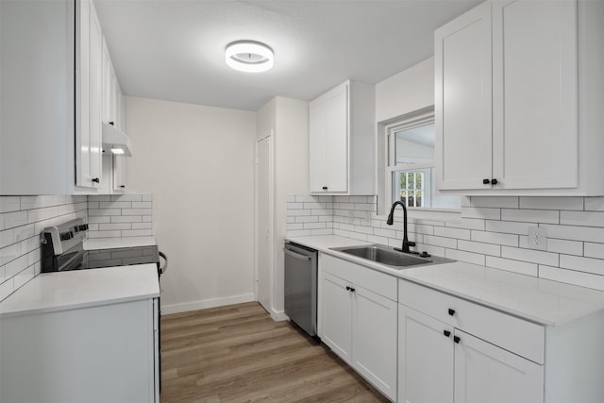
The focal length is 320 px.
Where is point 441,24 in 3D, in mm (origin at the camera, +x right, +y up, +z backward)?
(845, 1077, -1972)

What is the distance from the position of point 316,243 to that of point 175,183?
1.76m

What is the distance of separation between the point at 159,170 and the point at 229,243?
1153mm

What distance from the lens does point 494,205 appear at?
2.01 meters

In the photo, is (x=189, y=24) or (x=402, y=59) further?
(x=402, y=59)

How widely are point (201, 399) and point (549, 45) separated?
2.76m

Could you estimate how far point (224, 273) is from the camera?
3.87 m

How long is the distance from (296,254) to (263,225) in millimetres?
783

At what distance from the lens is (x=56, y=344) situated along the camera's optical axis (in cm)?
140

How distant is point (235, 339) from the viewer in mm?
3018

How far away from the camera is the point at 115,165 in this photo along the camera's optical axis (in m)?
2.70

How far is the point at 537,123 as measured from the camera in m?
1.50

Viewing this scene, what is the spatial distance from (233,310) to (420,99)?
2.90 meters

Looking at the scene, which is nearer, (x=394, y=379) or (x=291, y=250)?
(x=394, y=379)

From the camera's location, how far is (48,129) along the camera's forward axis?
131 cm

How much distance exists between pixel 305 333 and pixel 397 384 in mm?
1326

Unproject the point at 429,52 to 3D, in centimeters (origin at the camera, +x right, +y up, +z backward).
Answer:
(93, 108, -236)

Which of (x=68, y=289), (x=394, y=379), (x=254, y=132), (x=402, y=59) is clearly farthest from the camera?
(x=254, y=132)

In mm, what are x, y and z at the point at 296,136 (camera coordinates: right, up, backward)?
(-56, 701, -3498)

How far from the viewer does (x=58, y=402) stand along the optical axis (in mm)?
1394

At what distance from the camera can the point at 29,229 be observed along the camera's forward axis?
177 centimetres

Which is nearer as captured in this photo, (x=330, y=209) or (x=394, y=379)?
(x=394, y=379)

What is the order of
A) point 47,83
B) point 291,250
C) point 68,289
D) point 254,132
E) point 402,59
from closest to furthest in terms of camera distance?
1. point 47,83
2. point 68,289
3. point 402,59
4. point 291,250
5. point 254,132
